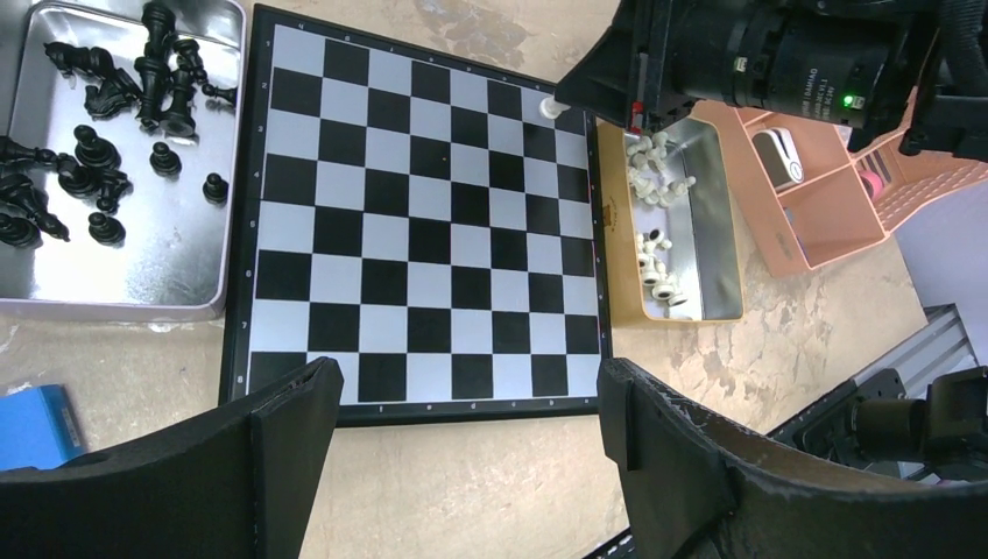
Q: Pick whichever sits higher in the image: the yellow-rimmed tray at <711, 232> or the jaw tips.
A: the yellow-rimmed tray at <711, 232>
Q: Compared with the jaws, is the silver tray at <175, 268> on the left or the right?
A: left
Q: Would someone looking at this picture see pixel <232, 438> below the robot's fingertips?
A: yes
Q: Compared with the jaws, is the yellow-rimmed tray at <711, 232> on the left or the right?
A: right
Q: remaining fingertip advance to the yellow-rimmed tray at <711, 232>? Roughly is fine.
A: 28 cm
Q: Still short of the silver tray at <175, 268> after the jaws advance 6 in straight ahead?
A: no
